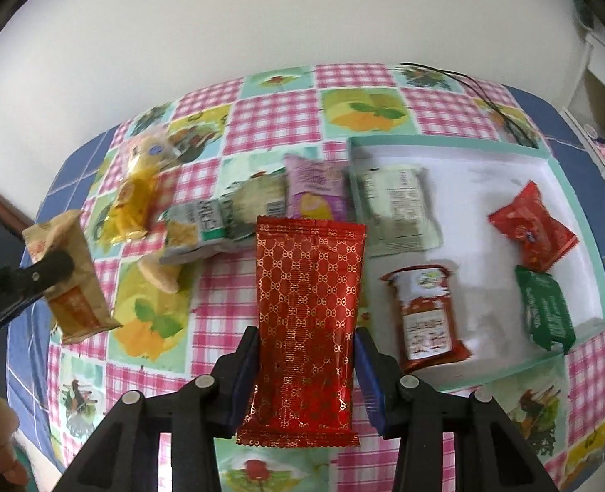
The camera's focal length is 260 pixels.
From where the camera sits, does the spot at pixel (500, 303) lie nearer than the spot at pixel (468, 182)?
=> yes
Give me the difference in range between the spot at pixel (278, 166) and the spot at pixel (294, 436), the first being farther. I need it in cm. Digits only.
=> 17.5
Estimate the camera's range to the spot at pixel (143, 253). I need it in cm. Digits only.
=> 24.6
Using depth, how far is the spot at pixel (349, 314) from the spot at pixel (468, 182)? I need it in cm. Digits only.
=> 21.4
Work out how far the spot at pixel (324, 223) is from the camera's viewpoint. I need it in cm. Digits only.
=> 13.2
Estimate the camera's range to the spot at pixel (349, 314). I need it in cm. Digits only.
=> 11.3
